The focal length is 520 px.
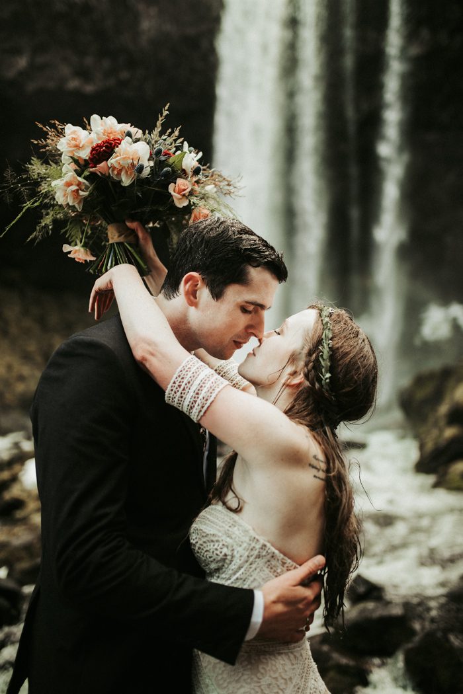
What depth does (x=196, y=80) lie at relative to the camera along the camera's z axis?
10336 mm

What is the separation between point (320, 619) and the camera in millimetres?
4414

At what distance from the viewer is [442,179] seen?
11.8 meters

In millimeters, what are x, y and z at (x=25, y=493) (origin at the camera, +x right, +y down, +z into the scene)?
(-2316, 1647, 5793)

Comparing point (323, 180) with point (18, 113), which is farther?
point (323, 180)

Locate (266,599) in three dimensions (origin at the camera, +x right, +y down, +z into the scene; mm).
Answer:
(98, 698, 1426)

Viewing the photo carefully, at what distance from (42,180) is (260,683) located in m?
1.96

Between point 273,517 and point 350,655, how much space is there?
272 cm

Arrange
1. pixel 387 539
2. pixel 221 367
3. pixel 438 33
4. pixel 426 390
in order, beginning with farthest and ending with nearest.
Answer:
pixel 438 33
pixel 426 390
pixel 387 539
pixel 221 367

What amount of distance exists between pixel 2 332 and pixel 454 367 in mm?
8173

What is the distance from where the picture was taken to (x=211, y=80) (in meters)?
10.4

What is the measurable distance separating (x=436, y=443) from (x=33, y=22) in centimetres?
959

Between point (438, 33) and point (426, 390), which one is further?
point (438, 33)

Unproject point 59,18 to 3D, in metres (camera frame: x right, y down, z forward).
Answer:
(-3.06, -5.86, 9.20)

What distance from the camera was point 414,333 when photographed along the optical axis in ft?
40.0

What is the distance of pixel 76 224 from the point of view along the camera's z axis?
201 cm

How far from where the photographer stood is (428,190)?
11859 millimetres

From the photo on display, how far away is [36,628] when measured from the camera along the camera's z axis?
5.19 feet

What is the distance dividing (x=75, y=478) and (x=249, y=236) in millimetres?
926

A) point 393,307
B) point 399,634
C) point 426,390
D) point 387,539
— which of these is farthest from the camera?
point 393,307

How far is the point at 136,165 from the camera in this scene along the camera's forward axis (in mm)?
1709

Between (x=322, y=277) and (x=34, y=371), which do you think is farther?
(x=322, y=277)

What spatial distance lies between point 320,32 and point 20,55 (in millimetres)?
5937
